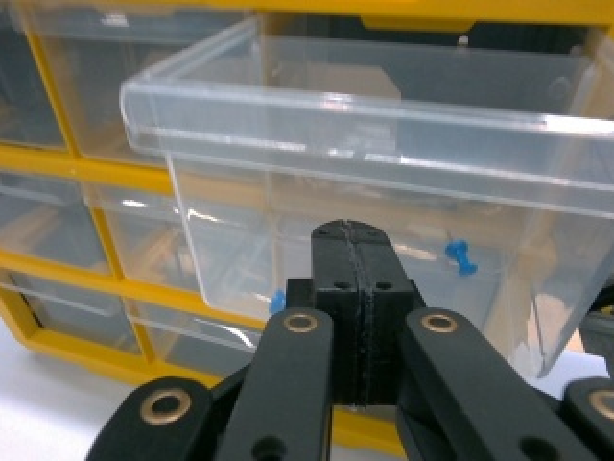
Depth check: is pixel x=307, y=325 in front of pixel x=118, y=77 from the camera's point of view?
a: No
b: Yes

b

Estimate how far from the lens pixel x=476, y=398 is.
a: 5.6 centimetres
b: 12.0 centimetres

a

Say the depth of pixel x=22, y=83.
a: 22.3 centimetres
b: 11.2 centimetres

a

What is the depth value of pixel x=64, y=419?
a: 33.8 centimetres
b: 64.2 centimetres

a

